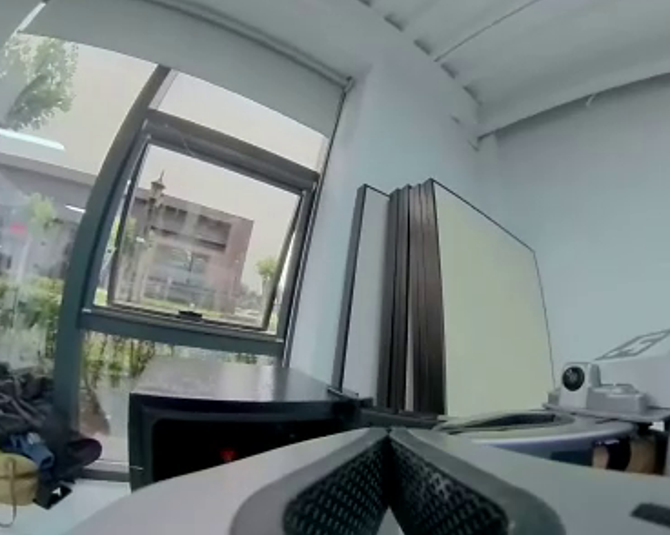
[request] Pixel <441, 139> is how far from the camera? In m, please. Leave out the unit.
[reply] 1.57
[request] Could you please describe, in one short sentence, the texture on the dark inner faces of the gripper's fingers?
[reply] They have a fine, mesh-like texture of small repeated bumps or holes.
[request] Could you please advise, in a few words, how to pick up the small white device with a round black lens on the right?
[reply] Hold its body, avoiding the lens.
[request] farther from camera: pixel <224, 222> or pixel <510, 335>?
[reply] pixel <224, 222>
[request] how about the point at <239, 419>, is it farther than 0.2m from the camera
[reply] Yep
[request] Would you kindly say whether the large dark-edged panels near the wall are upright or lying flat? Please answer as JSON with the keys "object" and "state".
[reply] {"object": "large dark-edged panels", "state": "upright"}
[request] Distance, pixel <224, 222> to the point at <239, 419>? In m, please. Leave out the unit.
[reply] 1.07
